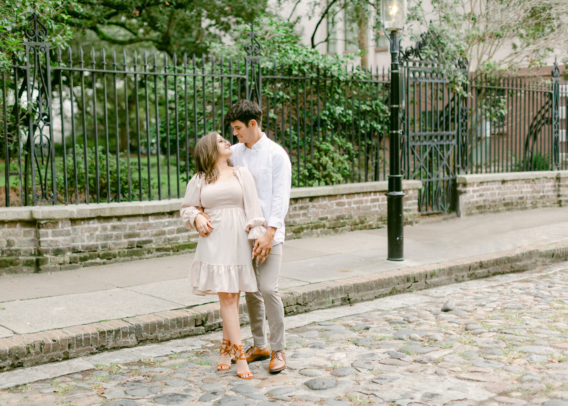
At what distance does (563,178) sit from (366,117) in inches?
244

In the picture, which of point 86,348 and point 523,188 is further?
point 523,188

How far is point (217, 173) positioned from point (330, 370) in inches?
60.5

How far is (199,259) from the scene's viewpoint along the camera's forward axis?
4086mm

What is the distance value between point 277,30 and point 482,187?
4923 millimetres

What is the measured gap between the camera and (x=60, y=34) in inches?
327

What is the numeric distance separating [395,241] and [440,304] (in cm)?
147

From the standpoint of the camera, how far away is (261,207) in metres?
4.13

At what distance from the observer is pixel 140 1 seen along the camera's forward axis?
1330 centimetres

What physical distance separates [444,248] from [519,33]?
6.91 meters

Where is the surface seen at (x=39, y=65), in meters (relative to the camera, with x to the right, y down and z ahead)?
(-2.74, -1.54, 6.88)

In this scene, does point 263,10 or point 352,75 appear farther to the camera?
point 263,10

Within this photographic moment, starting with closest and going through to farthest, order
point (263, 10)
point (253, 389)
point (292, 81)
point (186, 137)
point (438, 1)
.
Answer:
point (253, 389)
point (186, 137)
point (292, 81)
point (438, 1)
point (263, 10)

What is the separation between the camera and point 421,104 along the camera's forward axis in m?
10.7

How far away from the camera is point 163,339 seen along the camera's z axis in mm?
5016

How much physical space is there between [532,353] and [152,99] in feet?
61.0

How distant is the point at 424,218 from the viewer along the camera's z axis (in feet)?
36.0

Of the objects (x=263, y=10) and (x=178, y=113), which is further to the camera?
(x=263, y=10)

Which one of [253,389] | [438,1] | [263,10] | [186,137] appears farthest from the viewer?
[263,10]

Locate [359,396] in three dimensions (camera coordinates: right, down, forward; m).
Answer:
(0.45, 1.15, 3.65)

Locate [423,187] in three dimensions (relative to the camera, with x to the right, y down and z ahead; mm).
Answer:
(2522, -283, 11102)

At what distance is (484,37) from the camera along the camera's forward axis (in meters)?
12.7

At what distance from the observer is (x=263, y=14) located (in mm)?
13891
